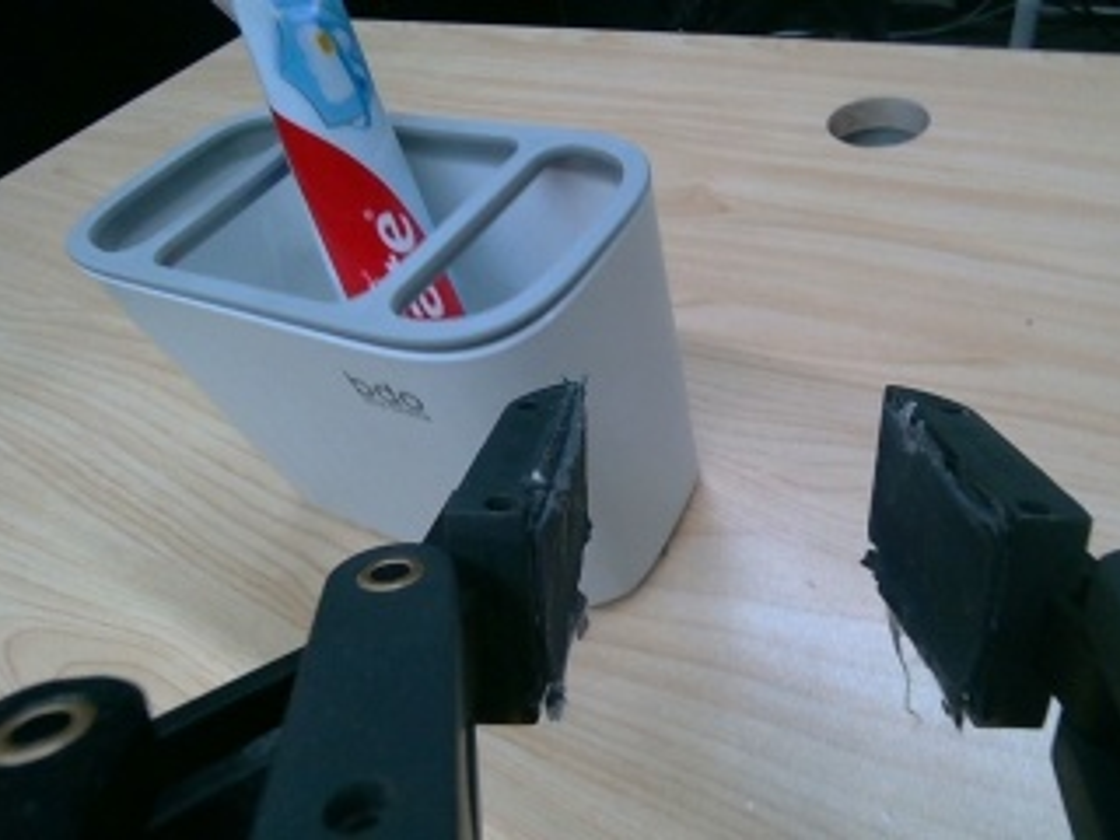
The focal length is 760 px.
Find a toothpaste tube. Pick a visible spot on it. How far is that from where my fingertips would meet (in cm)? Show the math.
Where the fingertips would meet: pixel (730, 464), depth ≈ 11.2 cm
Toothpaste tube: pixel (348, 166), depth ≈ 17.9 cm
Forward = object depth − fingertip depth = 17.9 − 11.2 = 6.7 cm
Right of the fingertips ≈ -8.5 cm
Down from the fingertips ≈ -6.6 cm
Total distance = √(forward² + right² + down²) = √(6.7² + (-8.5)² + (-6.6)²) = 12.7 cm
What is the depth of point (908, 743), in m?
0.188
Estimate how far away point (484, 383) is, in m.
0.146
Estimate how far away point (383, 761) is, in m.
0.050
